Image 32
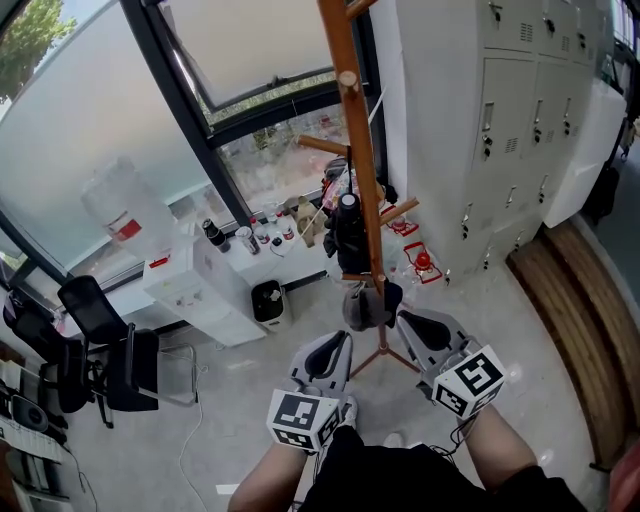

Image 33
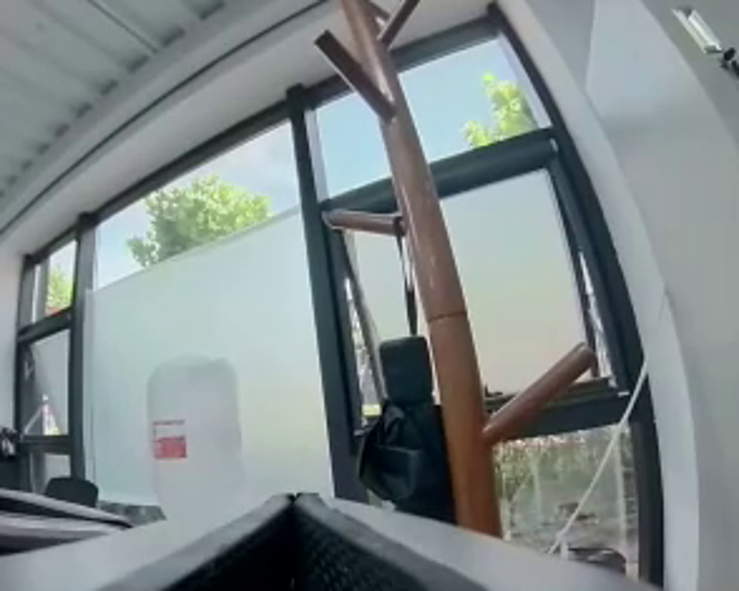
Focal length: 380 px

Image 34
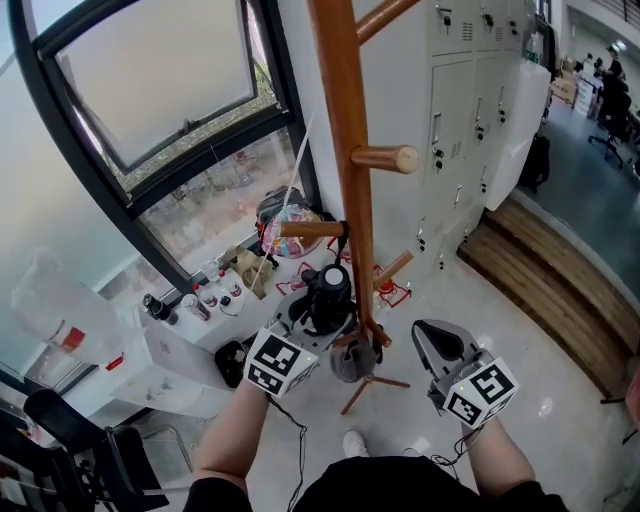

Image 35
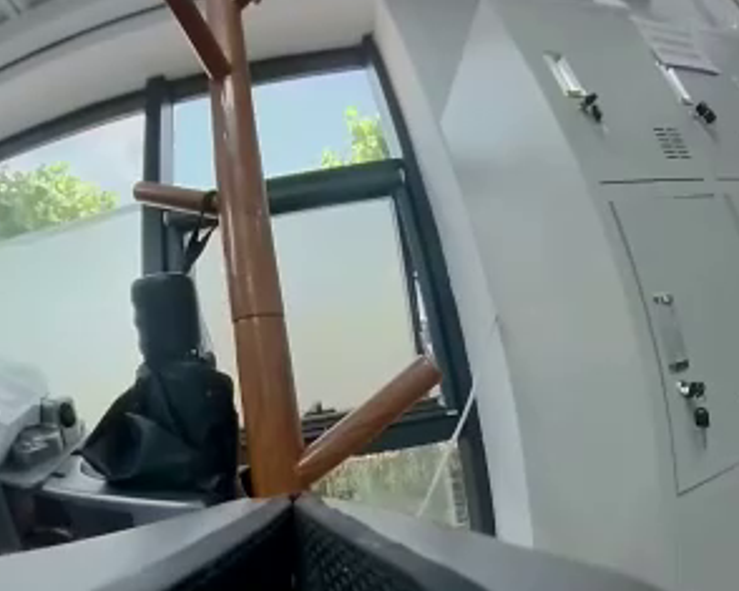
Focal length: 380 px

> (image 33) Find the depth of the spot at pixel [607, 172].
approx. 3.1 feet
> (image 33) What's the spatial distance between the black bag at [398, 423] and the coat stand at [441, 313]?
approx. 0.3 feet
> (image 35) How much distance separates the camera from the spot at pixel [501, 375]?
approx. 3.0 feet
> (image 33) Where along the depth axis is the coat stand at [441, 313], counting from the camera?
approx. 0.9 feet
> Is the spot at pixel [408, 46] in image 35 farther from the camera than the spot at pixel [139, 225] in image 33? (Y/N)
N
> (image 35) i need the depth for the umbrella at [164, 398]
approx. 0.6 feet
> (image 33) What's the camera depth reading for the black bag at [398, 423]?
approx. 0.9 feet
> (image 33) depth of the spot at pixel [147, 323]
approx. 5.5 feet
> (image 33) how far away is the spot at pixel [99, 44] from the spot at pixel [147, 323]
approx. 4.6 feet
